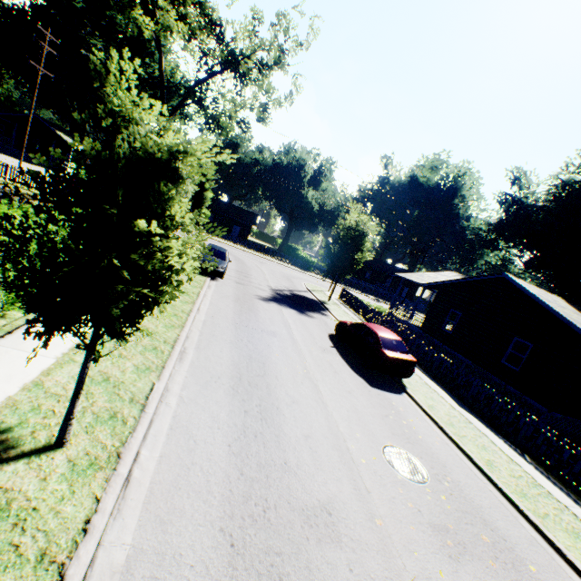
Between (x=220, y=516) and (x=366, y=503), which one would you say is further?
(x=366, y=503)

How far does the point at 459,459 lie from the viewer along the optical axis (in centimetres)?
830

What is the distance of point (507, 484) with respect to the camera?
7805 mm

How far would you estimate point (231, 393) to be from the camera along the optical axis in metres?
7.12

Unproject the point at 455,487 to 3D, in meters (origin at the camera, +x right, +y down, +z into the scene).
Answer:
(3.94, 4.72, 6.95)

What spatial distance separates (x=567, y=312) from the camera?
587 inches

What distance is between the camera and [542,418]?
44.6 ft

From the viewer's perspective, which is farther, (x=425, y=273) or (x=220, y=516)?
(x=425, y=273)

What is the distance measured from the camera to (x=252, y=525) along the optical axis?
4234 mm

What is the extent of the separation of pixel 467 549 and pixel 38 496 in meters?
6.91

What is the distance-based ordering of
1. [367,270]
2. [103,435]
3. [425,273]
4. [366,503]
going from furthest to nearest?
1. [367,270]
2. [425,273]
3. [366,503]
4. [103,435]

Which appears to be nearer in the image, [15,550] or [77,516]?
[15,550]

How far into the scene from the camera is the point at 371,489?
5.82 meters

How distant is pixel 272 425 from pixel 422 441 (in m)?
4.85

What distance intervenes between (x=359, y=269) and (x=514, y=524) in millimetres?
56389

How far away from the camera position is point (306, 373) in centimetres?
984

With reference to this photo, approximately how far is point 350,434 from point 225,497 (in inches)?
153

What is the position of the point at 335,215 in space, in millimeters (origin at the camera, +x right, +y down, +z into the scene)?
(9755, -16258, 63062)

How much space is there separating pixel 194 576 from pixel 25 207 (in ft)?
29.4

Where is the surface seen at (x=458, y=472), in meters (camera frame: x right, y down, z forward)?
(4.44, 4.79, 7.65)

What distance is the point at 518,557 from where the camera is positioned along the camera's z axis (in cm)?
560

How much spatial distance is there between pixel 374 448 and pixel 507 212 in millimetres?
44543

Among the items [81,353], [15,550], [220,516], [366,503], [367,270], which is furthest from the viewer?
[367,270]
